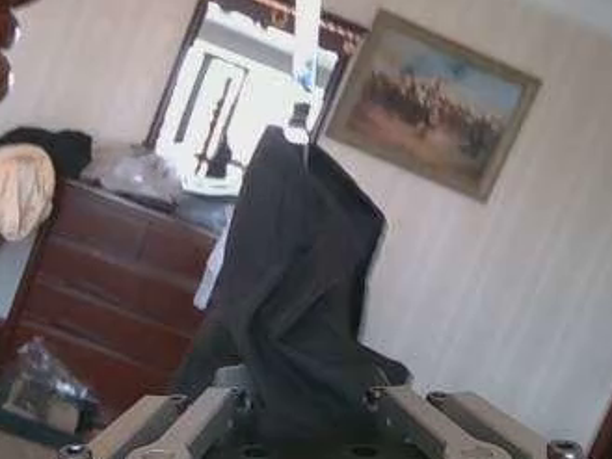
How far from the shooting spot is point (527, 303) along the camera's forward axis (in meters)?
3.53

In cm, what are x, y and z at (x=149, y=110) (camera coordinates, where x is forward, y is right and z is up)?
(315.5, -68.2, 52.0)

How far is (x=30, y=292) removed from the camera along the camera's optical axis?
2.77m

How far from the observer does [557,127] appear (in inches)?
134.64

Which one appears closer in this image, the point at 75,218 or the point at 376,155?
the point at 75,218

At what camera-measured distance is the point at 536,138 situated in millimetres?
3416

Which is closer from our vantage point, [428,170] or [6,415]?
[6,415]

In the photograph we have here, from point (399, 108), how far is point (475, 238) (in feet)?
2.31

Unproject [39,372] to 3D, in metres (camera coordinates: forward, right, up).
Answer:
(2.743, -1.014, -0.546)

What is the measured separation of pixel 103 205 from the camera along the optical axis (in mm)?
2759

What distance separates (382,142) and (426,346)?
98.8 cm

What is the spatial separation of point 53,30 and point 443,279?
6.820 ft

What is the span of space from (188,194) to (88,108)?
0.67 meters

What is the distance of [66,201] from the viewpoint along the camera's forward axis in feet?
8.98

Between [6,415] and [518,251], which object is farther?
[518,251]

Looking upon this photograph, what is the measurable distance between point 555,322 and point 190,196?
1857mm

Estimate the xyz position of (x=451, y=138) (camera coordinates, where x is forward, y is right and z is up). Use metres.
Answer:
(3.357, 0.652, 0.414)

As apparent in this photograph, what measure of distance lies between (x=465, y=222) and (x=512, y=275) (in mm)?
346

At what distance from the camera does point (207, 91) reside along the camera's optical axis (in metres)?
3.15

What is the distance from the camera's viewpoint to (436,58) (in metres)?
3.29

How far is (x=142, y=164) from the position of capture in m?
2.82
